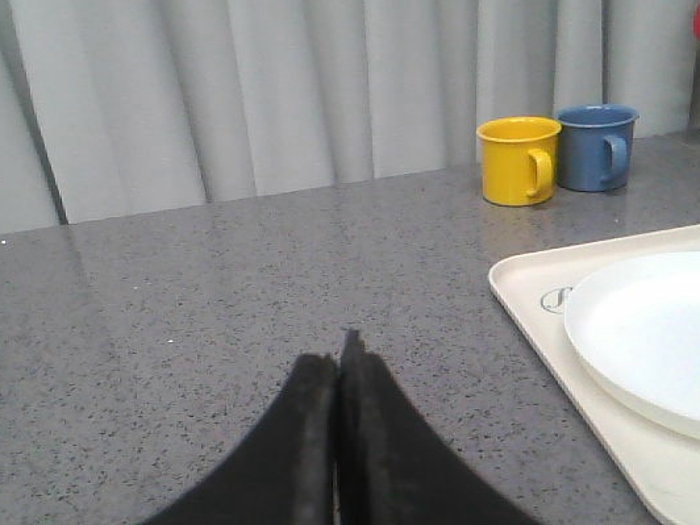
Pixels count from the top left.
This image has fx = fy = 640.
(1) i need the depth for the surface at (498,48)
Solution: 70.2 cm
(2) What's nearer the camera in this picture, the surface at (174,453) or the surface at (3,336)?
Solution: the surface at (174,453)
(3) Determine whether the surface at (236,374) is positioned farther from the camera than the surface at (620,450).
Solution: yes
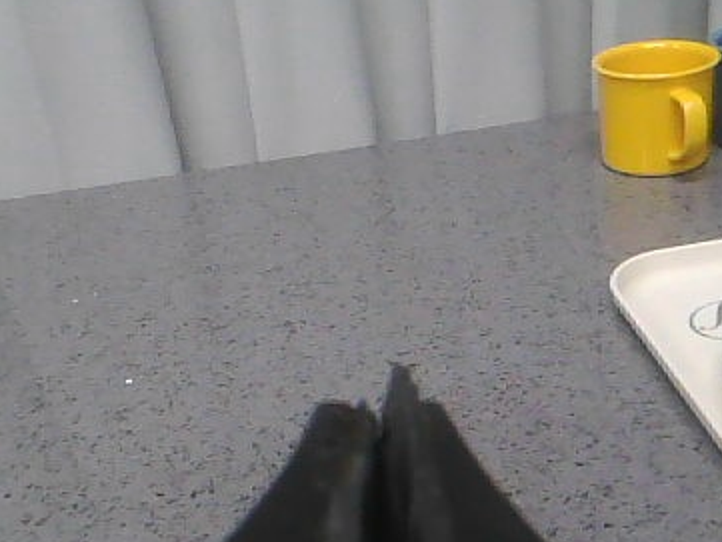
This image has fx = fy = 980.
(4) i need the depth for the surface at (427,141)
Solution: 73.6 cm
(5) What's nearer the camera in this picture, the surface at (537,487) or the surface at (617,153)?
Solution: the surface at (537,487)
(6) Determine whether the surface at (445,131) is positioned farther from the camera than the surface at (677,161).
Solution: yes
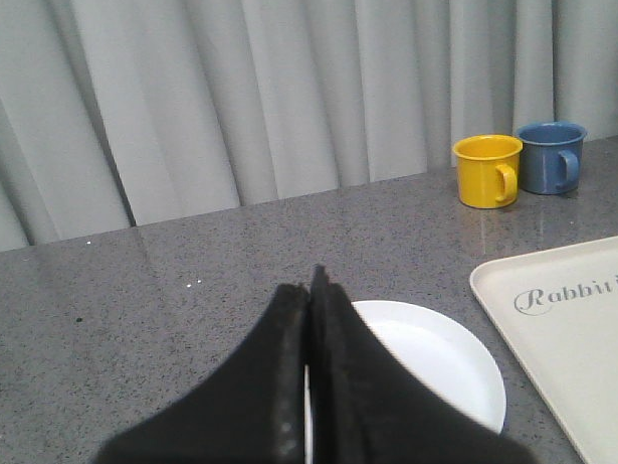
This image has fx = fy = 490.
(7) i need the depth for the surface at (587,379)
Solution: 35.2 cm
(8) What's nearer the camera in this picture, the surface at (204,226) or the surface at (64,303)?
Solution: the surface at (64,303)
